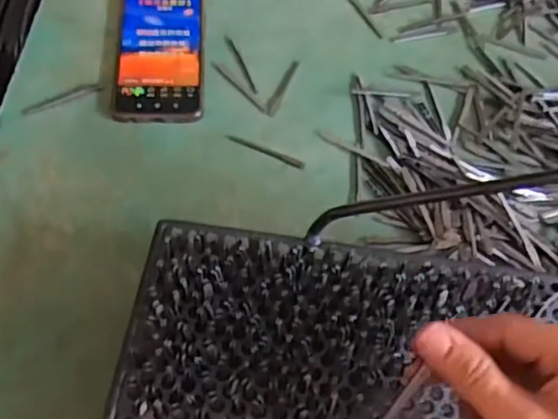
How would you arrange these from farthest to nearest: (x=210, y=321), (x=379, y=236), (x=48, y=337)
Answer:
(x=379, y=236)
(x=48, y=337)
(x=210, y=321)

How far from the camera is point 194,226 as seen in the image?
1.330 ft

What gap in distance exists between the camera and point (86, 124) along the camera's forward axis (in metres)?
0.52

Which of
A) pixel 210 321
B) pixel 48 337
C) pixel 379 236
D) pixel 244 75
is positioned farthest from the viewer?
pixel 244 75

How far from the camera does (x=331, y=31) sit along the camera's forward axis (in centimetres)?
59.3

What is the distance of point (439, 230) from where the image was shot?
47.7cm

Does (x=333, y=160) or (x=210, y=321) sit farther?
(x=333, y=160)

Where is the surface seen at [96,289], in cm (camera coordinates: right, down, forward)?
(-13.1, 5.8, 44.9)

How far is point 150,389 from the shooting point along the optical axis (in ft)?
1.12

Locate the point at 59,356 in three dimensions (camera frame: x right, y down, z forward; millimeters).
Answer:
(-148, 99, 422)

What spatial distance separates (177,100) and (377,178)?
0.593 ft

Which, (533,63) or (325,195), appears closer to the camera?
(325,195)

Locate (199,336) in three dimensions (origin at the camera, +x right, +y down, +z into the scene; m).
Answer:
(-0.046, 0.074, 0.366)

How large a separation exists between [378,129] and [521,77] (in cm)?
15.6

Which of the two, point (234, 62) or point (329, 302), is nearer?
point (329, 302)

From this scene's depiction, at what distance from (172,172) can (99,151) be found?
6.2 centimetres

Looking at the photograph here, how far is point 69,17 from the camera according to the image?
58.0cm

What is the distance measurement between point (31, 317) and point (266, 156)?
0.717 ft

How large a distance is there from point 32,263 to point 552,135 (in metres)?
0.43

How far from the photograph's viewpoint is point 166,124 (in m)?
0.52

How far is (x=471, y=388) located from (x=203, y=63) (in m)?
0.38

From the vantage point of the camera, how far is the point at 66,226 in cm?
47.1

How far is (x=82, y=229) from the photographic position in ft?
1.55
